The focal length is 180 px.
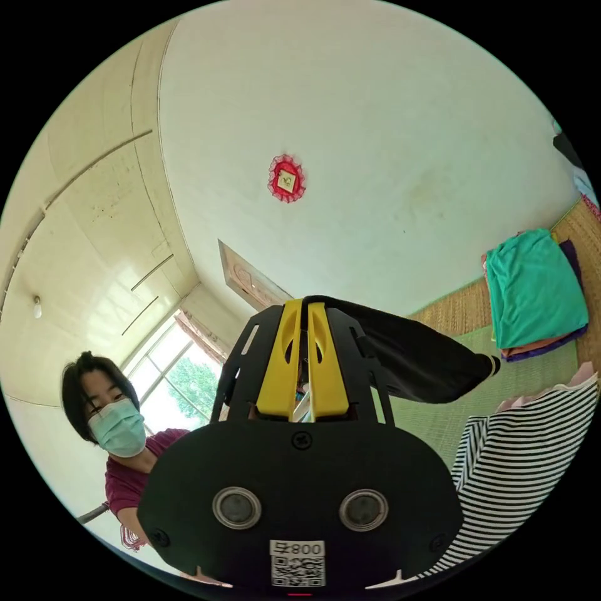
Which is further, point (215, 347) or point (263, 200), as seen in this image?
point (215, 347)

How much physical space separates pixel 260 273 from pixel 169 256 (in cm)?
188.3

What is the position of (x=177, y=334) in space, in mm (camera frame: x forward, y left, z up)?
(3296, 2824, -646)

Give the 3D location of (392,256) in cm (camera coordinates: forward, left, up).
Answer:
(87.0, -48.0, 26.3)

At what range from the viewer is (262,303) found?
2573 mm

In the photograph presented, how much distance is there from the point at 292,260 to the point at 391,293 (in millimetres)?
777

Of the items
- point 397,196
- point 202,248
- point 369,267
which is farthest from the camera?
point 202,248

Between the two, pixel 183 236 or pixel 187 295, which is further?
pixel 187 295

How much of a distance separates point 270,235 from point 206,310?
9.400ft

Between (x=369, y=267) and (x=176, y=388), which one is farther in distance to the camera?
(x=176, y=388)

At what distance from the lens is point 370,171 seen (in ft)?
2.044

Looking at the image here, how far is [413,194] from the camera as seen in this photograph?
0.590 m

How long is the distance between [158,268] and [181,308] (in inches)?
48.16

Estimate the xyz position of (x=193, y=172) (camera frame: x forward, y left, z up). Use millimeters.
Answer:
(1181, 1048, 1253)

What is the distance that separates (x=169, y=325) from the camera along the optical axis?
3.255m

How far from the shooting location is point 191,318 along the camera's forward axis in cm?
326.2

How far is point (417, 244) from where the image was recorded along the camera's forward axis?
0.740 metres

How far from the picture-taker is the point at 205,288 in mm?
3556

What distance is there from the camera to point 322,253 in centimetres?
114.6

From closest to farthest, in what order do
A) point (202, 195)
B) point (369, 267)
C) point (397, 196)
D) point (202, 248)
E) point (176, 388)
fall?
point (397, 196) < point (369, 267) < point (202, 195) < point (202, 248) < point (176, 388)

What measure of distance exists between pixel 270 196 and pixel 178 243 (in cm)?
227.5

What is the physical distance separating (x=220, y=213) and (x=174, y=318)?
2.995 m

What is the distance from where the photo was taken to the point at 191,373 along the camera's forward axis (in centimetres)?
305.2
